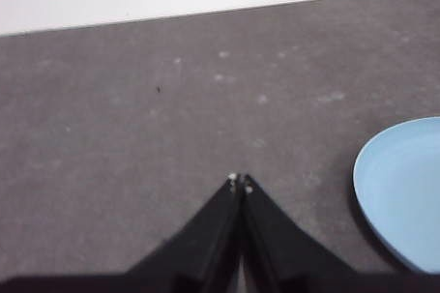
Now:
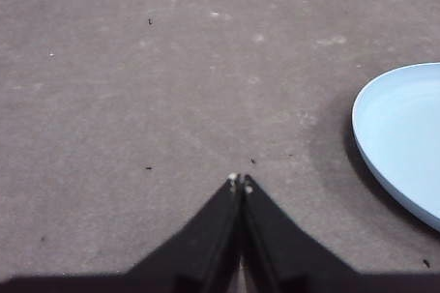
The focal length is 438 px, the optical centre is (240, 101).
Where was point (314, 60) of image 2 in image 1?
[316, 118]
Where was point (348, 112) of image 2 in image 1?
[350, 171]
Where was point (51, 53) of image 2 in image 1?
[68, 128]
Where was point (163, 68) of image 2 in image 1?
[173, 136]
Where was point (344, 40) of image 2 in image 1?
[343, 95]
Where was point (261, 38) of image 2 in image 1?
[264, 98]
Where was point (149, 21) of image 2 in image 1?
[158, 89]
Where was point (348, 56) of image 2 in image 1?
[348, 112]
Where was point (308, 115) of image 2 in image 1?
[312, 176]
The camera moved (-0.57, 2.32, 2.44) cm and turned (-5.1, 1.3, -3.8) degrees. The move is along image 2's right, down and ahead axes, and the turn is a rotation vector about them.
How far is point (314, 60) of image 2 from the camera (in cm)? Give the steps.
In image 1: (316, 118)
Lens distortion: small
Corrected for the turn = (316, 118) rotated by (5.1, -1.3, 3.8) degrees = (306, 84)
Parallax in y = 84 - 60 = 24 px
Pixels from centre = 84 - 101 = -17 px
Depth = (focal length * move down - pixels from centre * move ahead) / parallax = (438 * 2.32 - (-17) * 2.44) / 24 = (1016.16 - (-41.48)) / 24 = 1057.64 / 24 = 44.1 cm
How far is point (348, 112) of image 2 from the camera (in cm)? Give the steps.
In image 1: (350, 171)
Lens distortion: small
Corrected for the turn = (350, 171) rotated by (5.1, -1.3, 3.8) degrees = (335, 138)
Parallax in y = 138 - 112 = 26 px
Pixels from centre = 138 - 101 = 37 px
Depth = (focal length * move down - pixels from centre * move ahead) / parallax = (438 * 2.32 - 37 * 2.44) / 26 = (1016.16 - 90.28) / 26 = 925.88 / 26 = 35.6 cm
